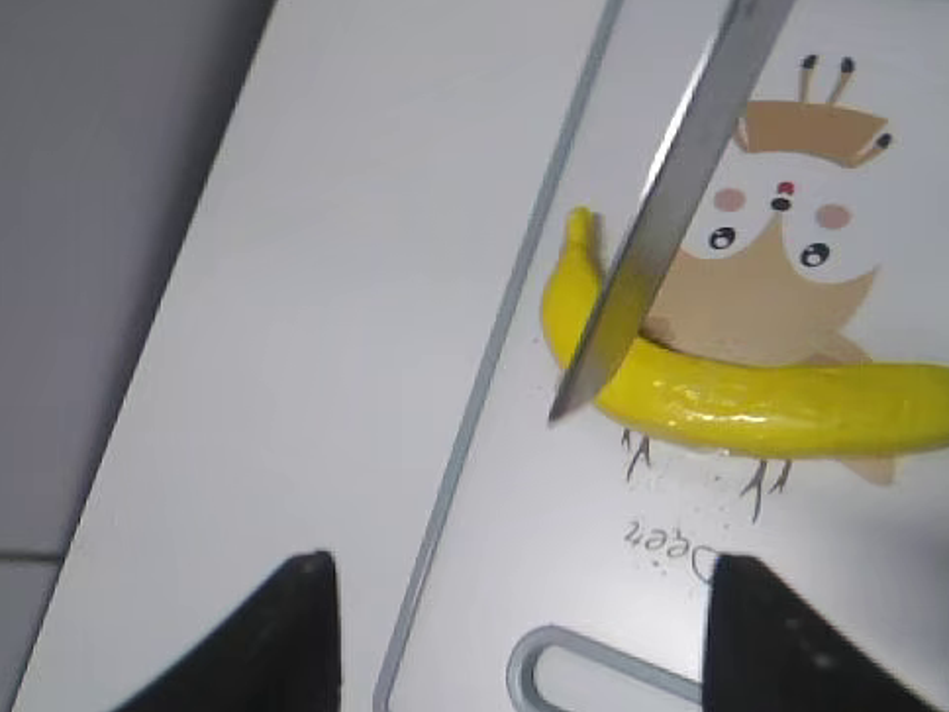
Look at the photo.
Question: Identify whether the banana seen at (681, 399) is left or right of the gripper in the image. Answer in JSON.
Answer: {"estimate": "right"}

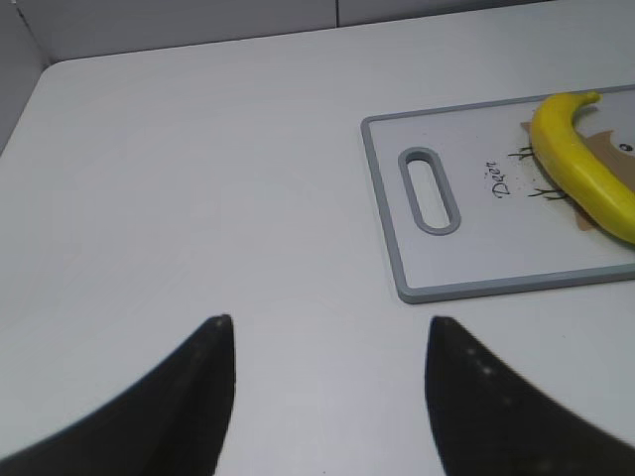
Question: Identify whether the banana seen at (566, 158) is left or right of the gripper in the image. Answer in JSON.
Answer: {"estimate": "right"}

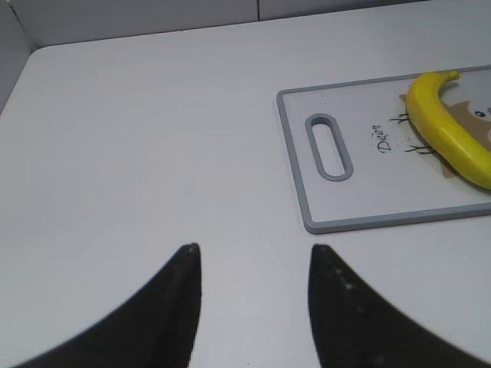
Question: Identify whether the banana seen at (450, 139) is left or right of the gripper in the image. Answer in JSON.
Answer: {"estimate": "right"}

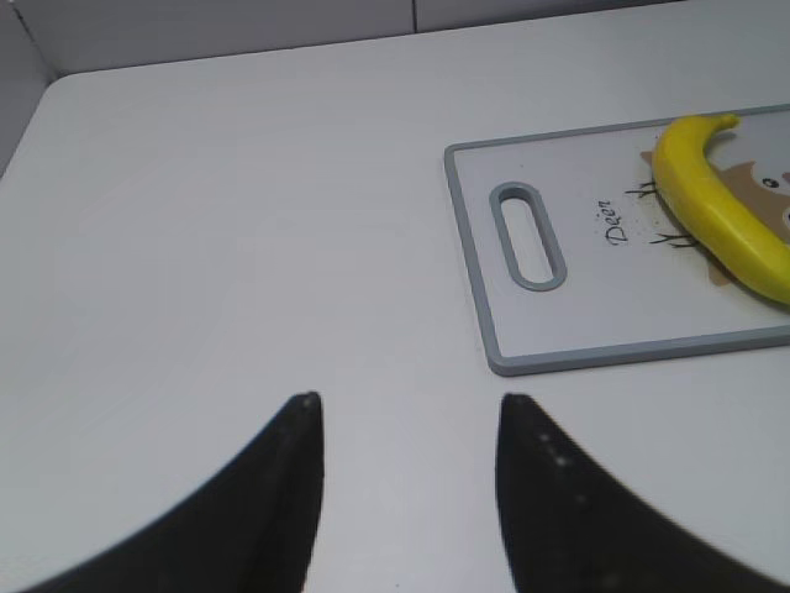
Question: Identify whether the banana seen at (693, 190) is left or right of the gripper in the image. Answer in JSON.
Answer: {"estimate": "right"}

